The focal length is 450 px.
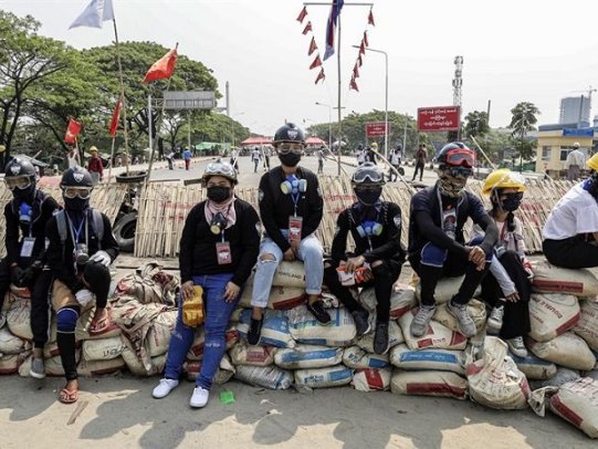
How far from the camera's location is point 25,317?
357cm

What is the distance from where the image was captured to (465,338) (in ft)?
11.8

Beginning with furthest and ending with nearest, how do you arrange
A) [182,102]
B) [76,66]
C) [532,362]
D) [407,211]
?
[182,102], [76,66], [407,211], [532,362]

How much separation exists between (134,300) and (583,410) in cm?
355

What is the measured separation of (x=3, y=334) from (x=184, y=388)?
1.59 metres

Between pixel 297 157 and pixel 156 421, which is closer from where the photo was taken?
pixel 156 421

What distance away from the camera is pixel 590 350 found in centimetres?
372

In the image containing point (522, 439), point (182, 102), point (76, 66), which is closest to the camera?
point (522, 439)

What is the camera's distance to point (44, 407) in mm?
3173

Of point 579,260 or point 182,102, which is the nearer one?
point 579,260

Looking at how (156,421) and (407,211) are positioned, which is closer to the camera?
(156,421)

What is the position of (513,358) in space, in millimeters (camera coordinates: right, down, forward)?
(1671, 1051, 3608)

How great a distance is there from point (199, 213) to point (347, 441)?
200 cm

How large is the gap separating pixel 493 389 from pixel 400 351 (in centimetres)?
68

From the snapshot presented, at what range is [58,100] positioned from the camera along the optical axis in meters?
23.6

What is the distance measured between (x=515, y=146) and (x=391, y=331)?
51612 mm

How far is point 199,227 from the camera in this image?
3.61m

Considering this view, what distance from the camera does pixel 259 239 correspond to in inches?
146

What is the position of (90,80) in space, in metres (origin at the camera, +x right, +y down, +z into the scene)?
(-12.85, -8.86, 26.86)

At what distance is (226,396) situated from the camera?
3.39 m

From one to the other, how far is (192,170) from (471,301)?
2613cm

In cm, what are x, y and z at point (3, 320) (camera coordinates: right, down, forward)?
(-250, 81, 366)

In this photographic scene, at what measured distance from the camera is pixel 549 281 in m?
3.68
